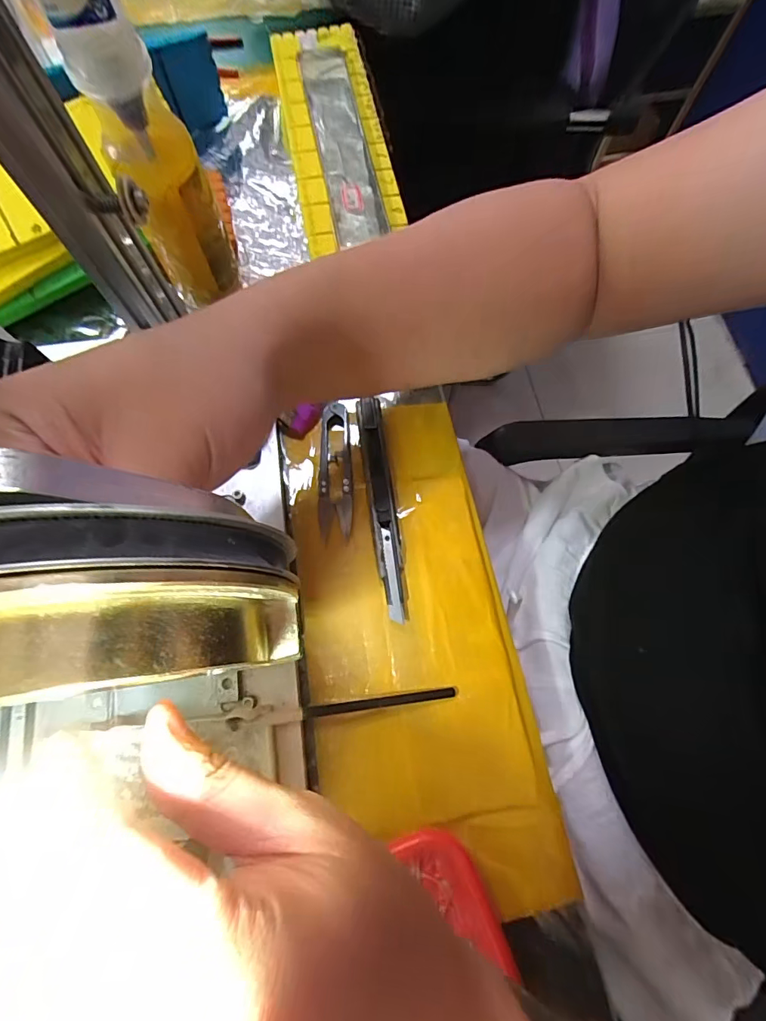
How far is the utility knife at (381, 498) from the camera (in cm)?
30.4
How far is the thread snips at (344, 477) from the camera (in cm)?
31.5
